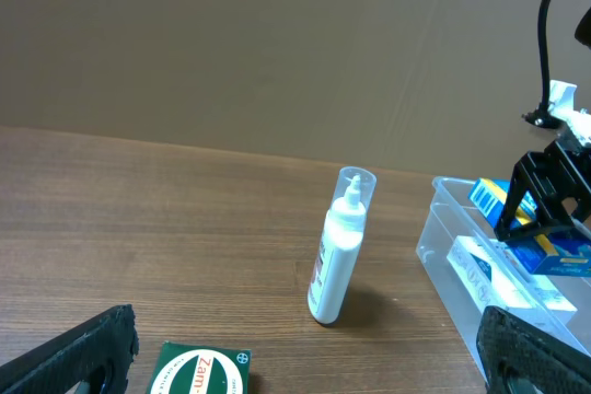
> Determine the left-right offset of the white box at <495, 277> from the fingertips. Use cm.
Right 15.7 centimeters
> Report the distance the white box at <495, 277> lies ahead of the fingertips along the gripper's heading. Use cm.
16.7 centimeters
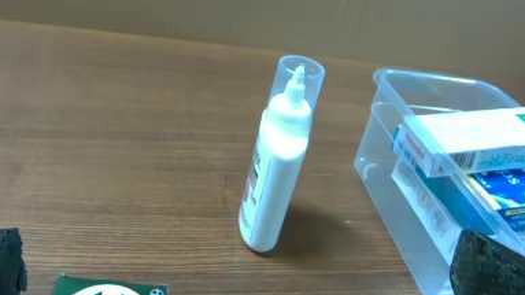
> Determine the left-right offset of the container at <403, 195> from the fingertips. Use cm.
Right 12.7 centimeters
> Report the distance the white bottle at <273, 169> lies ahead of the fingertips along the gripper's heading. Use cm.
15.7 centimeters
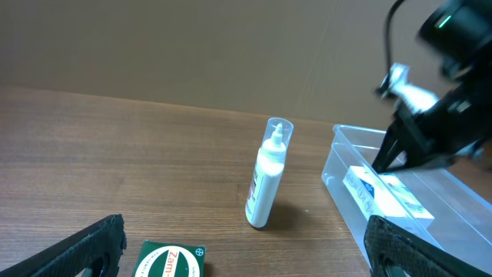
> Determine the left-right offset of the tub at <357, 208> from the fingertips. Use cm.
Right 14.4 centimeters
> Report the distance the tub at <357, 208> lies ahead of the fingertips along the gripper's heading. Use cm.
17.9 centimeters
